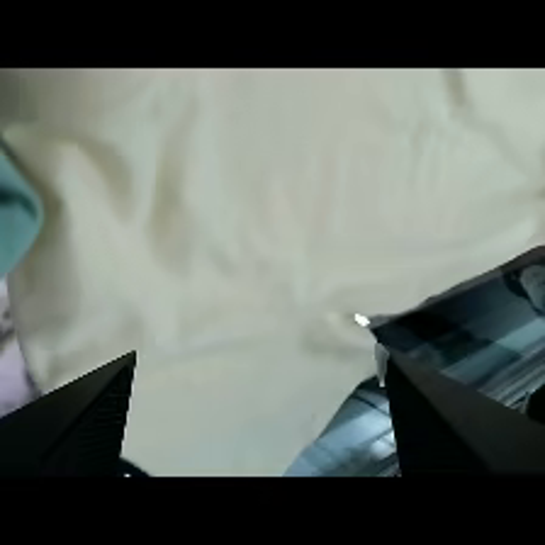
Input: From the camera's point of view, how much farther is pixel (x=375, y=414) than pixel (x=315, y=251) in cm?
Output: Roughly 14.0 cm
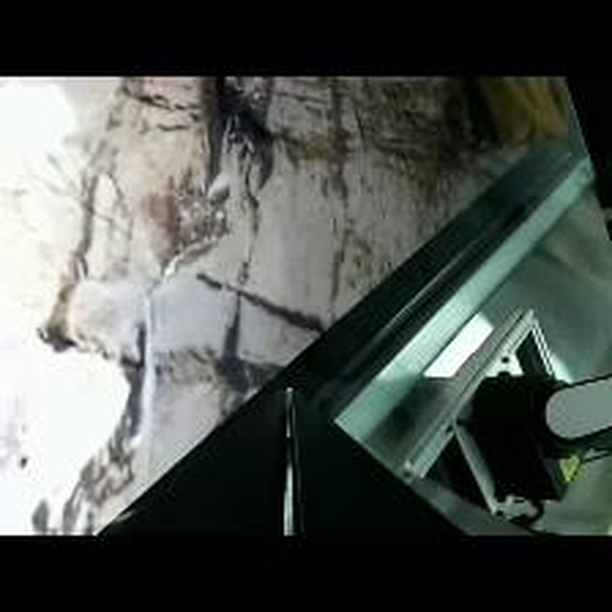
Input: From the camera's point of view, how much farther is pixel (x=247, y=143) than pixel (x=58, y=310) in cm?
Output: Roughly 13.2 cm
